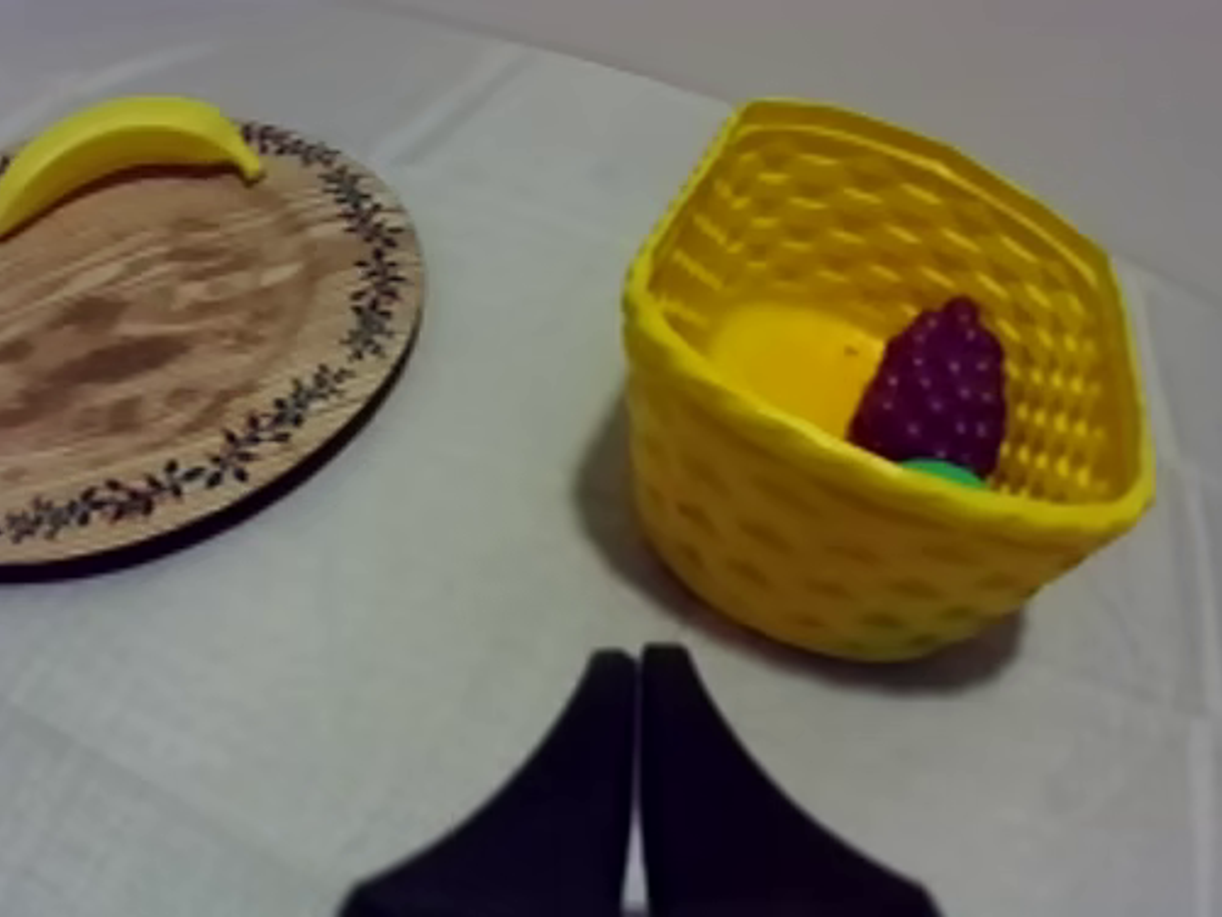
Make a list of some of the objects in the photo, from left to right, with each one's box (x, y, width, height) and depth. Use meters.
yellow basket: [624, 100, 530, 561], 0.273 m
purple grape bunch: [849, 298, 158, 180], 0.374 m

